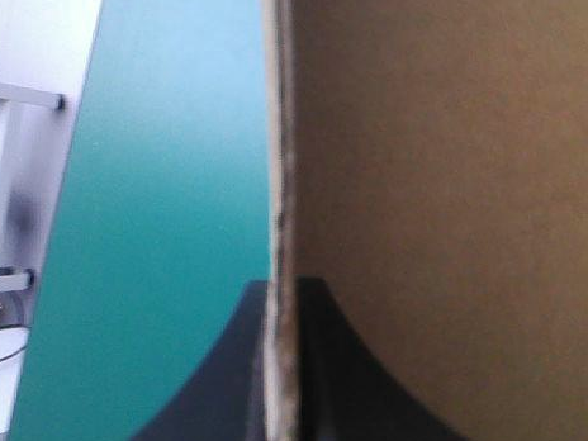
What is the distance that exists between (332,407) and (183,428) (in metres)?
0.018

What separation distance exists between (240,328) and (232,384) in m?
0.015

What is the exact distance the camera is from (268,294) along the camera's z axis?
10.8 centimetres

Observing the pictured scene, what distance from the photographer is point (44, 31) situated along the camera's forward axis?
1.827 m

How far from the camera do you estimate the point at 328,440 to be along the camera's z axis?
7.1cm

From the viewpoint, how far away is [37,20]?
1852mm

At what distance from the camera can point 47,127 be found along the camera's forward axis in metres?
1.786

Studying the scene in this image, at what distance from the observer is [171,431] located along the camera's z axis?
7.3 centimetres

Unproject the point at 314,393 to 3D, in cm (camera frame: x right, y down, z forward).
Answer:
(0.3, 2.2, 8.2)

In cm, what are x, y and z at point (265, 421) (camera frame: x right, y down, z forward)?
(-0.3, 2.3, 7.6)

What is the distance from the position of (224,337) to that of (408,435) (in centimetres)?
3.3

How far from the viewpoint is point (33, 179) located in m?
1.808

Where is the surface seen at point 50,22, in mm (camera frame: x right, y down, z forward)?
(-725, -590, 1813)

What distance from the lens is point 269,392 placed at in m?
0.082

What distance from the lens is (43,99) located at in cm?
175.6
